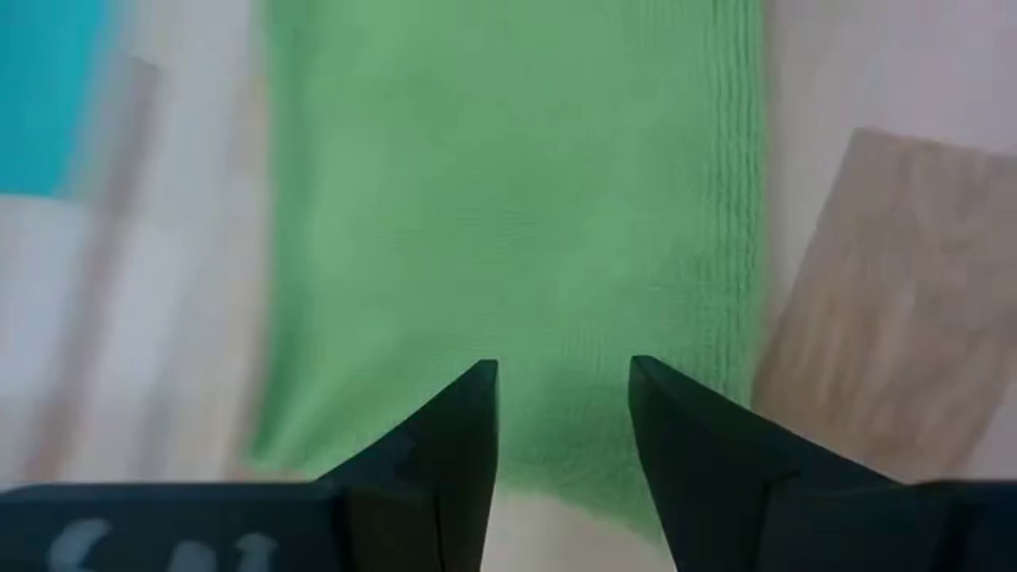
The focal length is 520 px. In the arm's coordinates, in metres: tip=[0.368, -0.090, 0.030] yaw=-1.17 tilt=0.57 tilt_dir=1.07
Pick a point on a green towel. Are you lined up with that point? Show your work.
Green towel: at (509, 189)
Where the gripper would land: (596, 372)
Gap right in the image ≈ -0.025 m
Gap up in the image ≈ 0.053 m
Image right, in the arm's axes = (cos(yaw), sin(yaw)) = (cos(-1.17), sin(-1.17)) = (0.390, -0.921)
Image up, in the arm's axes = (-sin(yaw), cos(yaw)) = (0.921, 0.390)
Move = gap right × image right + gap up × image up = -0.025 × (0.390, -0.921) + 0.053 × (0.921, 0.390) = (0.039, 0.044) m
New position = tip + move = (0.368, -0.090) + (0.039, 0.044) = (0.407, -0.046) m
Distance to move = √(0.039² + 0.044²) = 0.059 m
Lined up (within 0.02 m)? 0.059 ≥ 0.02, so no
